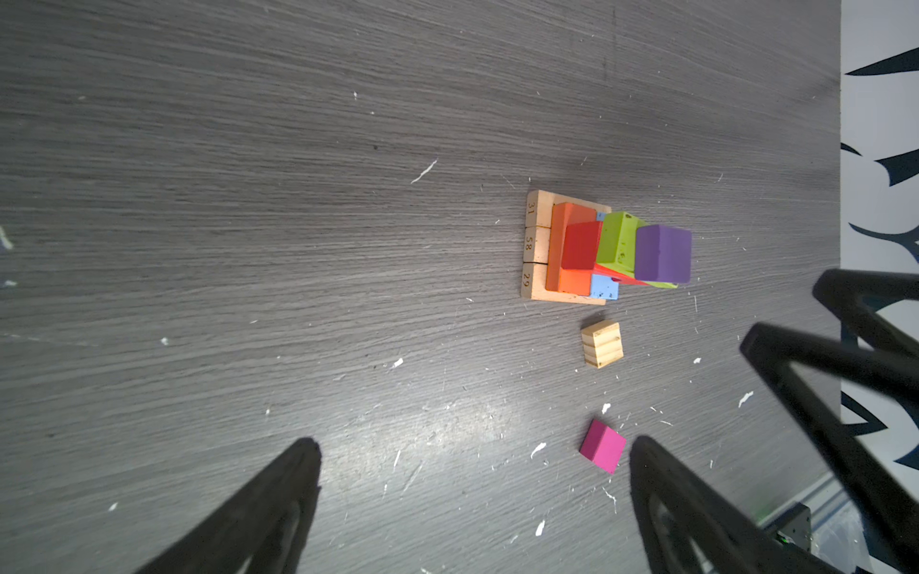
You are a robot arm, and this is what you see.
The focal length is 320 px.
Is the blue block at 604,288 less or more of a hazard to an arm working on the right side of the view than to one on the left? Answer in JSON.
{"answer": "more"}

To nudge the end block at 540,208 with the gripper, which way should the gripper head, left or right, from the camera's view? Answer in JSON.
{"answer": "right"}

